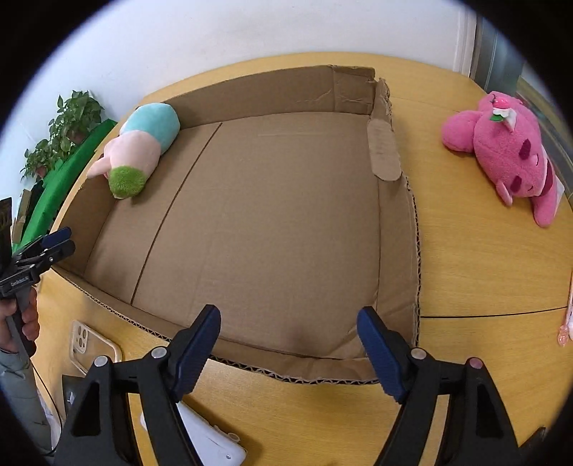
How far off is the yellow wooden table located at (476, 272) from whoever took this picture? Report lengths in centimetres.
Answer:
16.9 centimetres.
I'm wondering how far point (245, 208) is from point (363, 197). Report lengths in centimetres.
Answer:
13.2 centimetres.
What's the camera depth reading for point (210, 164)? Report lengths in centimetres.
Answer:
29.4 centimetres.
